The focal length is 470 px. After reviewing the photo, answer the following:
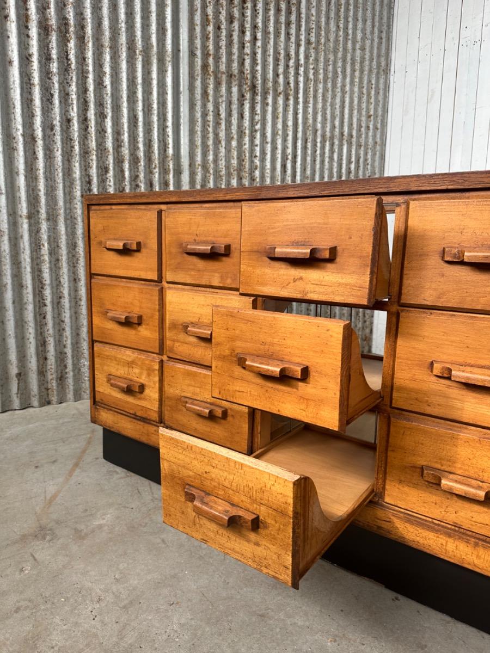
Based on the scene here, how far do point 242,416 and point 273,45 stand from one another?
2.46 meters

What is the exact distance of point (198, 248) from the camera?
1390 millimetres

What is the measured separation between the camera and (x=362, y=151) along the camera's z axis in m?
3.41

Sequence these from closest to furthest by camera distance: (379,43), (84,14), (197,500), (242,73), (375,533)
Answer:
(197,500) < (375,533) < (84,14) < (242,73) < (379,43)

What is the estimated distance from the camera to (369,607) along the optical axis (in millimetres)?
1152

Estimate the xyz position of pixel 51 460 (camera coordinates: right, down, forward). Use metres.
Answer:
(-0.77, 0.54, 1.90)

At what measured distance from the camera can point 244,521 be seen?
906 mm

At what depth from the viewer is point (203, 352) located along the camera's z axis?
4.79 feet

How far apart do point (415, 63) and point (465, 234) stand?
110 inches

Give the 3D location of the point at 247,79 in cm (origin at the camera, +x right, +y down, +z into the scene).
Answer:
(2, -146, 279)

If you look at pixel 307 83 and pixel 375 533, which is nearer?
pixel 375 533

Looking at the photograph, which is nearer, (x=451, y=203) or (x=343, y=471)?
(x=451, y=203)

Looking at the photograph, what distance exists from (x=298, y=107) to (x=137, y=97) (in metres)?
1.09

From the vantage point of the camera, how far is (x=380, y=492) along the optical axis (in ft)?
3.84

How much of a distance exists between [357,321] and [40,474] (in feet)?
8.02

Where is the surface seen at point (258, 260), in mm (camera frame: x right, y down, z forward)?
(34, -164, 1172)

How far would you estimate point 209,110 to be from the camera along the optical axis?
2.69 meters

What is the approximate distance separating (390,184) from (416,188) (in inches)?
2.2

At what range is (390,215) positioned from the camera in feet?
10.9

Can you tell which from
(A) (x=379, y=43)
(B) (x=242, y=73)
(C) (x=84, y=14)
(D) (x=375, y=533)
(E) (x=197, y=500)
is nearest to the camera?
(E) (x=197, y=500)

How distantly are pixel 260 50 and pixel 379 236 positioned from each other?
233cm

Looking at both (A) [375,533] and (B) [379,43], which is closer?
(A) [375,533]

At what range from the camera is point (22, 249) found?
7.63ft
